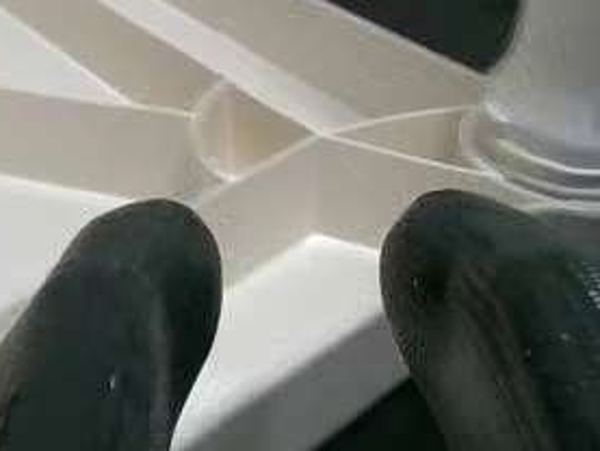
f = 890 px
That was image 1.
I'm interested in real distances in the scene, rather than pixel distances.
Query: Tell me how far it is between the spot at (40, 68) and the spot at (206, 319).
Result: 18.7 centimeters.
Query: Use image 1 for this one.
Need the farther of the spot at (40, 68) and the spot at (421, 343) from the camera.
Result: The spot at (40, 68).
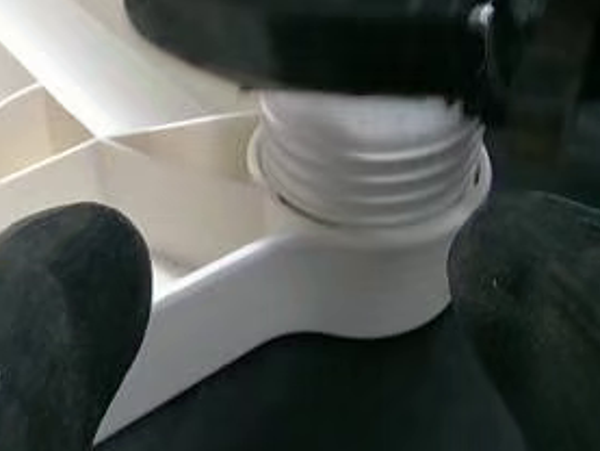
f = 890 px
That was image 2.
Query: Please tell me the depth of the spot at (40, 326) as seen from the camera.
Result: 6.8 centimeters.
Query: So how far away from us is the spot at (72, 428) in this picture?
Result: 7.0 centimeters.
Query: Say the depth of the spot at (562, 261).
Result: 7.7 centimeters.
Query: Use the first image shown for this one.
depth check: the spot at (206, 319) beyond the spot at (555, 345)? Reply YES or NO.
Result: YES.
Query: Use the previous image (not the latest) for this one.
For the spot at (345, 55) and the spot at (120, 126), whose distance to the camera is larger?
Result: The spot at (345, 55).
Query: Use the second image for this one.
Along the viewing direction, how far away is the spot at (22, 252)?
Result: 7.9 centimeters.
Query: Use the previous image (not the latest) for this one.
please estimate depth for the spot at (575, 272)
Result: 7.3 centimeters.
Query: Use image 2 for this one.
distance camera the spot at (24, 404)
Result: 6.1 centimeters.
